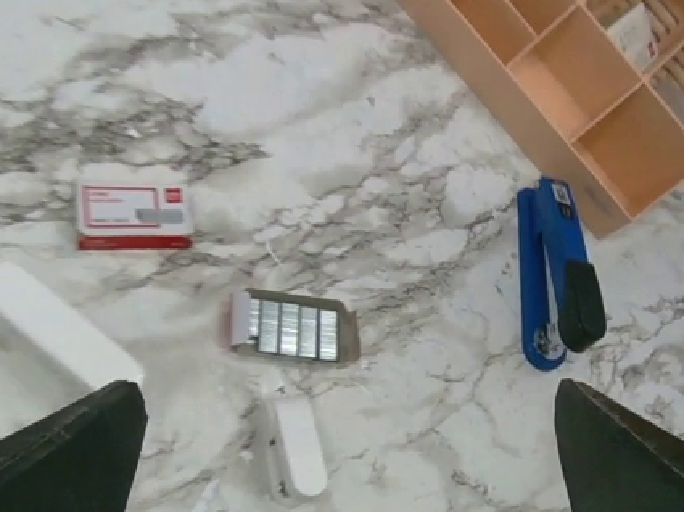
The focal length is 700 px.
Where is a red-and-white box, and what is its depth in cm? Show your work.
Pixel: (131, 214)
Edges: (78, 214), (190, 214)
Apparent size = 190 - 78 = 112 px
Real size ≈ 6.5 cm
Distance from the camera = focal length · real size / apparent size = 700 · 6.5 / 112 = 40.6 cm
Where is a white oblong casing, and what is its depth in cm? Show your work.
Pixel: (21, 306)
Edges: (42, 355), (75, 311)
Apparent size = √((75 - 42)² + (355 - 311)²) = 55 px
Real size ≈ 2.8 cm
Distance from the camera = focal length · real size / apparent size = 700 · 2.8 / 55 = 35.6 cm
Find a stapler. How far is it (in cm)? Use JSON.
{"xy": [567, 322], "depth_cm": 49.8}
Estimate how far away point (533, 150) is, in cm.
59.0
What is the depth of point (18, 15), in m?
0.448
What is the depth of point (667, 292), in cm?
62.0
